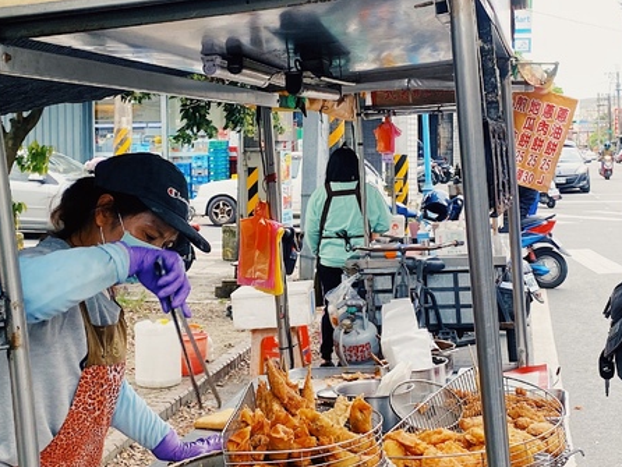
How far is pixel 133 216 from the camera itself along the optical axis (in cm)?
289

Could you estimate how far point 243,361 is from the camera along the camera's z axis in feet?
29.4

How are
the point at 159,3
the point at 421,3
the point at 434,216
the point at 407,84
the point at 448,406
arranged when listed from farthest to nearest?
the point at 434,216 → the point at 407,84 → the point at 448,406 → the point at 421,3 → the point at 159,3

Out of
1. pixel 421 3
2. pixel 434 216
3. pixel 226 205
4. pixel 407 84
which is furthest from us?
pixel 226 205

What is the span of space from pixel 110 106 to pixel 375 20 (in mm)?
28195

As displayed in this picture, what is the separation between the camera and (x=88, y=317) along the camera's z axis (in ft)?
9.45

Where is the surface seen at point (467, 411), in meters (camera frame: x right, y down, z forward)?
(0.54, 0.62, 3.29)

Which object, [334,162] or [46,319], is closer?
[46,319]

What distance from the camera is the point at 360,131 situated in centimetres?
679

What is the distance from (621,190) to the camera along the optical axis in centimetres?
3535

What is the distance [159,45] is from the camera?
273cm

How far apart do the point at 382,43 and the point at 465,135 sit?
4.84ft

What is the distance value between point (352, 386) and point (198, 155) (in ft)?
75.1

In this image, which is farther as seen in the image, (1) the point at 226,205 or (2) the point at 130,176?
(1) the point at 226,205

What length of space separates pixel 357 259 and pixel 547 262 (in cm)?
587

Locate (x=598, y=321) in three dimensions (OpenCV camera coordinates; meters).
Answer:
(3.09, 0.94, 10.18)

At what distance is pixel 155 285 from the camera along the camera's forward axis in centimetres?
271

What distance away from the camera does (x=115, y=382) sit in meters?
3.06

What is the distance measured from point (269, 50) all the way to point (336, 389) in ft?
5.05

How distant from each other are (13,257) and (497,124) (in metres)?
3.01

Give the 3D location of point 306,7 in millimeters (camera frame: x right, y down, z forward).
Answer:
(-13, -578, 2362)

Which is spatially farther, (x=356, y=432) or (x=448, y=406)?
(x=448, y=406)

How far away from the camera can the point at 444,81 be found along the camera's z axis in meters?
4.89
